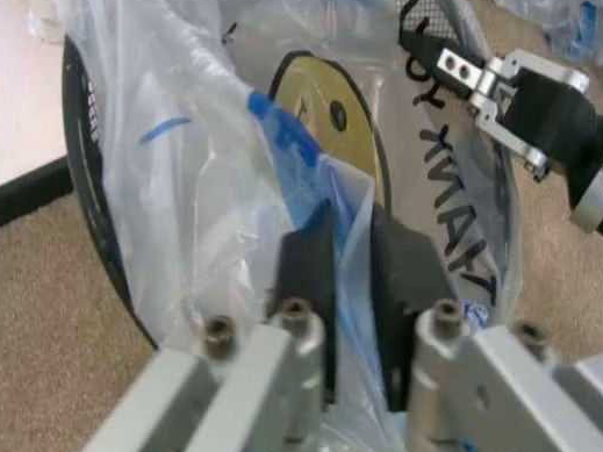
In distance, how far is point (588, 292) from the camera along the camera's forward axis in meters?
0.560

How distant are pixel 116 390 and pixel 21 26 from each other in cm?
30.7

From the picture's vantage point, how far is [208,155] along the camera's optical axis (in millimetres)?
128

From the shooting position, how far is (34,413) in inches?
17.26

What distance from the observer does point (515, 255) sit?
20.6cm

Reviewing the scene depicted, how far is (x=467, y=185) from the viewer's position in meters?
0.226

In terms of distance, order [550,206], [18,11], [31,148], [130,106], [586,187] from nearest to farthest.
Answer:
1. [130,106]
2. [586,187]
3. [18,11]
4. [31,148]
5. [550,206]

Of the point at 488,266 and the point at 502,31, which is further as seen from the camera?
the point at 502,31

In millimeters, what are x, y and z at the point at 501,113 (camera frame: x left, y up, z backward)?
(-108, 46, -198)

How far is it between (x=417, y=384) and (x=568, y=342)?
1.909 feet

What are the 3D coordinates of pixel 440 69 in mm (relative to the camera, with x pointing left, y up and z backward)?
(-83, 70, -219)

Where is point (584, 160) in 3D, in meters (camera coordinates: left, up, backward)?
(-0.142, 0.024, -0.182)

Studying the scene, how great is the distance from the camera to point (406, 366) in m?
0.094

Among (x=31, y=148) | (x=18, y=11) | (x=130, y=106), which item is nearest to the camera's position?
(x=130, y=106)

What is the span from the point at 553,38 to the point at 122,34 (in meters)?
0.817

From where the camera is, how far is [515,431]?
2.57 inches

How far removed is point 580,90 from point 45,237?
57.3 cm

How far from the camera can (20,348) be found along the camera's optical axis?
0.458 m

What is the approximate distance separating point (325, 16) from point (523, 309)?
480 millimetres

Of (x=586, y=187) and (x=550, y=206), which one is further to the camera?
(x=550, y=206)

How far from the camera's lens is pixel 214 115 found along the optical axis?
0.423 feet

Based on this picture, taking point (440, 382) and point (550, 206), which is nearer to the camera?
point (440, 382)
